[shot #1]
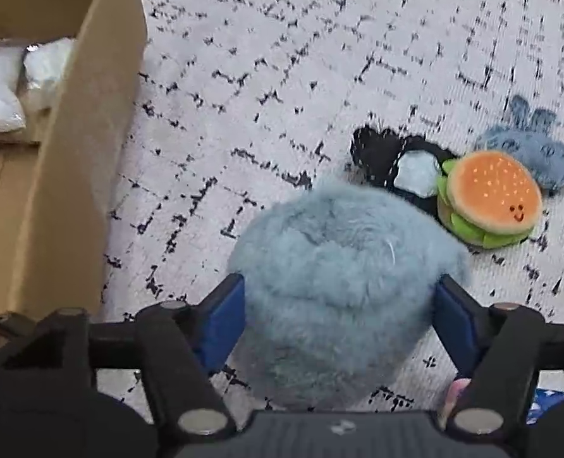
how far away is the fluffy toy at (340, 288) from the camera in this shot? ~5.9 inches
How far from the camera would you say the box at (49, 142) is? ~5.7 inches
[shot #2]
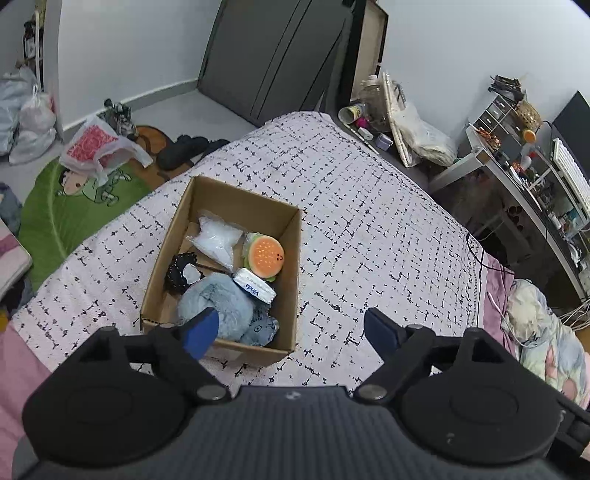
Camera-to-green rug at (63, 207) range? ~28.8 inches
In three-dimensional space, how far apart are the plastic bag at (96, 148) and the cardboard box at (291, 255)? ~38.1 inches
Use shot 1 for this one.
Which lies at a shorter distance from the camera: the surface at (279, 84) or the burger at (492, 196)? the burger at (492, 196)
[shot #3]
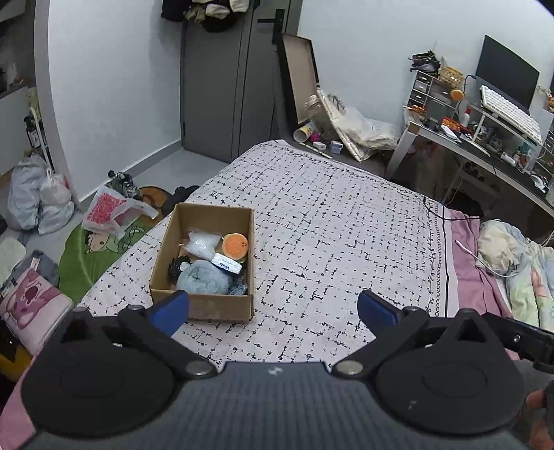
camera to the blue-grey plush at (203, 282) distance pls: ~15.6 inches
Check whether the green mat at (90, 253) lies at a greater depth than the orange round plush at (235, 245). yes
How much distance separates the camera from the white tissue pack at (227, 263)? ~16.7 inches
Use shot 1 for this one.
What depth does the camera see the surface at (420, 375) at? ~8.0 inches
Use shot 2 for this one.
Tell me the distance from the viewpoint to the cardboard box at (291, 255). ~13.6 inches
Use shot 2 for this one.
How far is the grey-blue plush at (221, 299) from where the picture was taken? ~11.5 inches
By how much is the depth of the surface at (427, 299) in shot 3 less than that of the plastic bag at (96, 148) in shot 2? 13.3 inches
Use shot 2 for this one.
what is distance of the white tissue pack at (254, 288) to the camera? ~12.3 inches
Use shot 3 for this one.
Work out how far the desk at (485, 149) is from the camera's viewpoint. ~29.0 inches
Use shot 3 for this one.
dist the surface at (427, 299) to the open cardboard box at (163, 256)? ~21.0 inches
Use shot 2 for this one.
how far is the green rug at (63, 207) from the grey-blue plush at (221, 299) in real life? ~35.4 inches
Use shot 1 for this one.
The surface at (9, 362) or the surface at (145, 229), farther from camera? the surface at (145, 229)
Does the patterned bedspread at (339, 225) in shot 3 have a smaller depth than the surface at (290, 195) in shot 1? no
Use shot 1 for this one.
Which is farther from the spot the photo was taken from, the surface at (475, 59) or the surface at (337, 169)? the surface at (475, 59)
